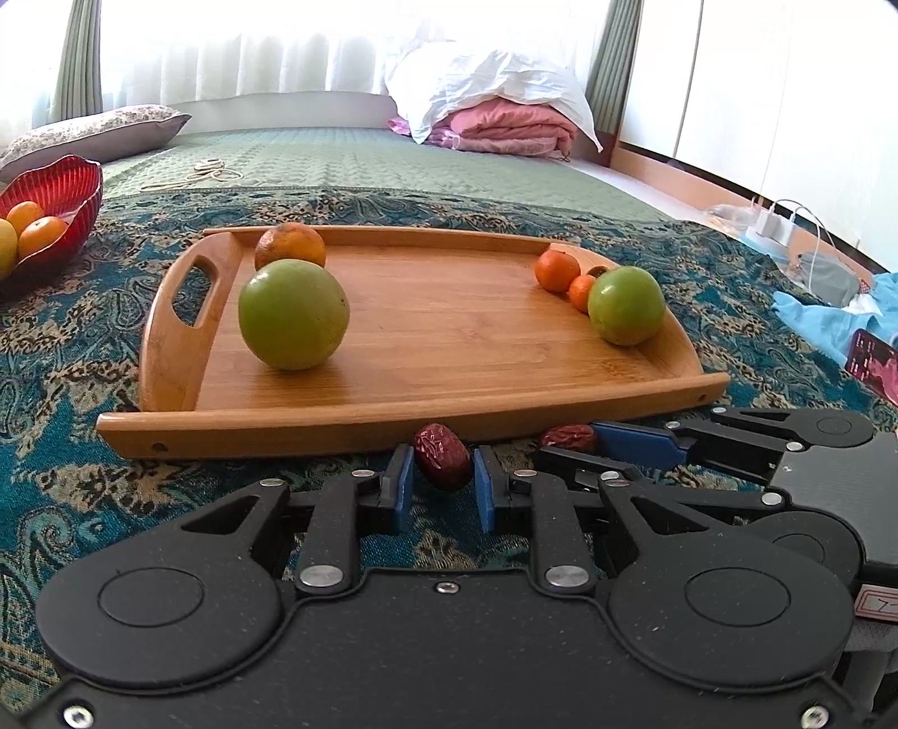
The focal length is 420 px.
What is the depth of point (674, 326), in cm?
28.3
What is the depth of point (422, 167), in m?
0.857
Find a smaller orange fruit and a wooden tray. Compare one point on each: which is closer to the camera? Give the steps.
Smaller orange fruit: at (556, 269), depth ≈ 34.2 cm
Wooden tray: at (453, 337), depth ≈ 27.0 cm
Comparison: 27.0 < 34.2
Closer: wooden tray
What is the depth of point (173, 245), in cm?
34.0
